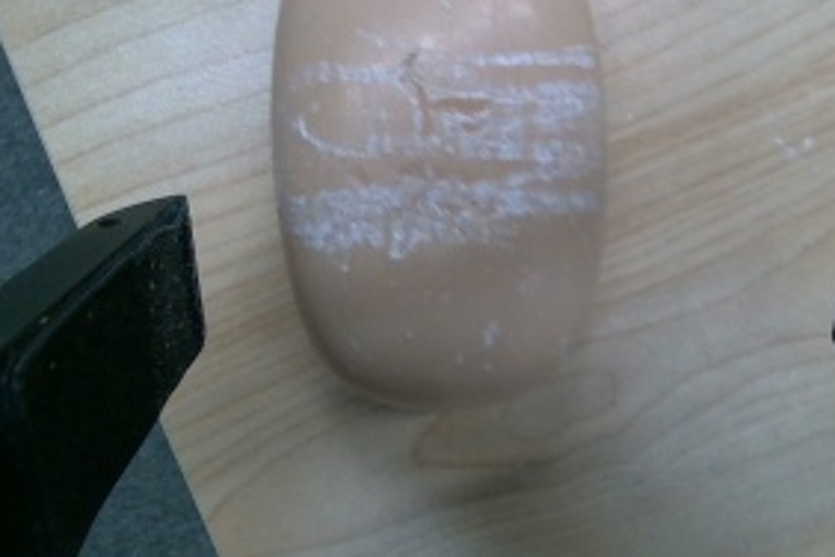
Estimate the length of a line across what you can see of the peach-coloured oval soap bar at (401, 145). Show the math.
Real size ≈ 5.5 cm
Edges: (273, 145), (602, 145)
Apparent size = 602 − 273 = 329 px
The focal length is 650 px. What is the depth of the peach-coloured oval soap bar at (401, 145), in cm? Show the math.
Distance = focal length × real size / apparent size = 650 × 5.5 / 329 = 10.9 cm
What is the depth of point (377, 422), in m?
0.135
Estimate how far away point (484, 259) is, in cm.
10.4
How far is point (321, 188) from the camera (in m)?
0.104
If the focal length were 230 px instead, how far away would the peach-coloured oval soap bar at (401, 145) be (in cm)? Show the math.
Distance = focal length × real size / apparent size = 230 × 5.5 / 329 = 3.8 cm
